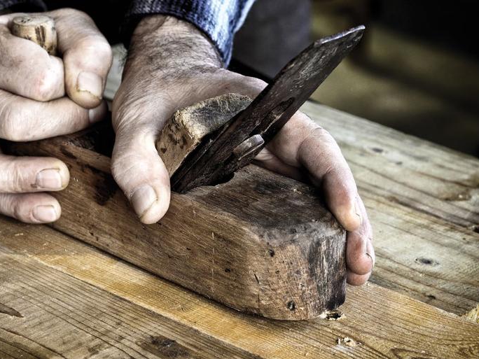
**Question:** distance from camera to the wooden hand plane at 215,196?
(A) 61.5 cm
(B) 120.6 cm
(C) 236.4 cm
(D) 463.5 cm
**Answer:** A

